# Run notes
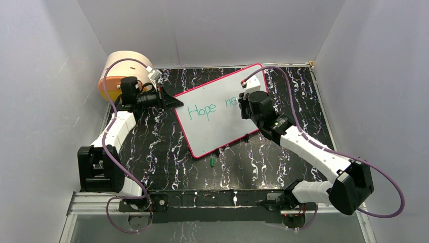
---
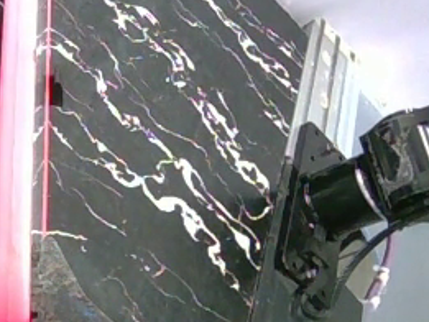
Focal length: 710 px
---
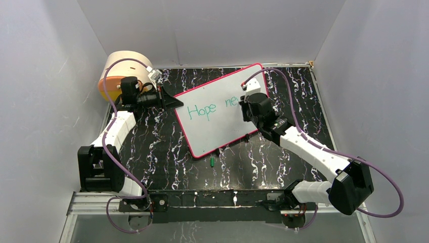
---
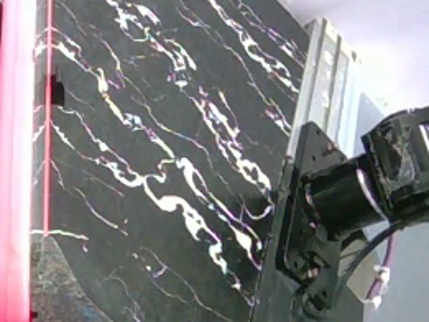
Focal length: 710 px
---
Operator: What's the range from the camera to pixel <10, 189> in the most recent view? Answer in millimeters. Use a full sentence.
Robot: Pixel <10, 189> in the most recent view appears at a camera distance of 106 mm.
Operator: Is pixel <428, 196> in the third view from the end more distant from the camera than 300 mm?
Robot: yes
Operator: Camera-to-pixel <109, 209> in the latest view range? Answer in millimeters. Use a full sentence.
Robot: Measured from the camera, pixel <109, 209> in the latest view is 499 mm away.
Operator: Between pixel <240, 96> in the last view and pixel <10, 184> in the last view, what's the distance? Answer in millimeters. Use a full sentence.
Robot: The vector from pixel <240, 96> in the last view to pixel <10, 184> in the last view has a length of 603 mm.
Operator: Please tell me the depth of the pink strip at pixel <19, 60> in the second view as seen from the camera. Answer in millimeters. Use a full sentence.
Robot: From the lens, the pink strip at pixel <19, 60> in the second view is about 117 mm away.
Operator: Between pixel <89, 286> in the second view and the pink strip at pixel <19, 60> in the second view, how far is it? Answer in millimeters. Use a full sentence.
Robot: From the pink strip at pixel <19, 60> in the second view to pixel <89, 286> in the second view it is 359 mm.
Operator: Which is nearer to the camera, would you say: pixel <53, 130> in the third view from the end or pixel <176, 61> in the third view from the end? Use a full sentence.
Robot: Of pixel <53, 130> in the third view from the end and pixel <176, 61> in the third view from the end, the one in front from the camera's view is pixel <53, 130> in the third view from the end.
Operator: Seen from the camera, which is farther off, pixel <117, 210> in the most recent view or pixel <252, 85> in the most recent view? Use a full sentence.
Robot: When pixel <117, 210> in the most recent view and pixel <252, 85> in the most recent view are compared by camera distance, the farther is pixel <252, 85> in the most recent view.
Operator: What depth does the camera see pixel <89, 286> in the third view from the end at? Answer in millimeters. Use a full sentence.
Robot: The estimated depth of pixel <89, 286> in the third view from the end from the camera is 458 mm.
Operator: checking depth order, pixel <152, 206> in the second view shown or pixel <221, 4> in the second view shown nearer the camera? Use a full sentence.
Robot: Weighing pixel <152, 206> in the second view shown against pixel <221, 4> in the second view shown for camera distance, the nearer is pixel <152, 206> in the second view shown.
